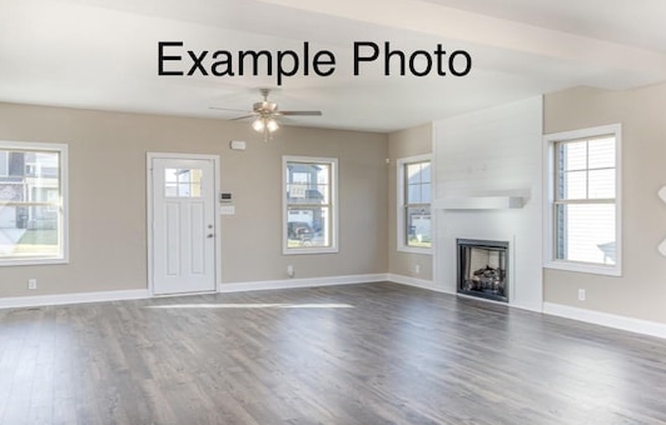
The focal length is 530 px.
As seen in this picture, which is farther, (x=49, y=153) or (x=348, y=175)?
(x=348, y=175)

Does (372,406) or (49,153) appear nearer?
(372,406)

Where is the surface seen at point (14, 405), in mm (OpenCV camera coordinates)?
(-1941, 1178, 3244)

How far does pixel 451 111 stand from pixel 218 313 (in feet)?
13.1

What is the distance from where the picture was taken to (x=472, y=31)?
149 inches

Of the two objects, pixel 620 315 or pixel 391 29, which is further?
pixel 620 315

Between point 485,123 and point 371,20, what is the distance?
400 centimetres

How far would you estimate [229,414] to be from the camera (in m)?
3.09

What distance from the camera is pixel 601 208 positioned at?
560cm

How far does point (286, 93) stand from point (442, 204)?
288 cm

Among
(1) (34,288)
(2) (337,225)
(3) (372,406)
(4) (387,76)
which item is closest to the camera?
(3) (372,406)

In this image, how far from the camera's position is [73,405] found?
3240mm

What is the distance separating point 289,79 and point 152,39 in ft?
5.07

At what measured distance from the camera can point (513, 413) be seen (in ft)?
10.1

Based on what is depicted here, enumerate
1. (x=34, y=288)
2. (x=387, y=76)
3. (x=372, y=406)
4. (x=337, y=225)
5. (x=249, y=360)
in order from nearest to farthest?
(x=372, y=406) → (x=249, y=360) → (x=387, y=76) → (x=34, y=288) → (x=337, y=225)

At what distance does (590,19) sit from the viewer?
3.95 meters

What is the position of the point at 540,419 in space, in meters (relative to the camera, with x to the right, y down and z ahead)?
(1.17, 1.17, 2.97)

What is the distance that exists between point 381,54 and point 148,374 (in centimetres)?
310

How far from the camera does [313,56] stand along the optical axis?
4.74 meters

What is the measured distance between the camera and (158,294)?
7.38 m

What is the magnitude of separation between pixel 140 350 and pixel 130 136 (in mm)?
3644

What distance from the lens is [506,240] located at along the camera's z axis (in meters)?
6.63

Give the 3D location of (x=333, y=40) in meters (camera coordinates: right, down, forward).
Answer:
(0.00, -1.21, 3.73)
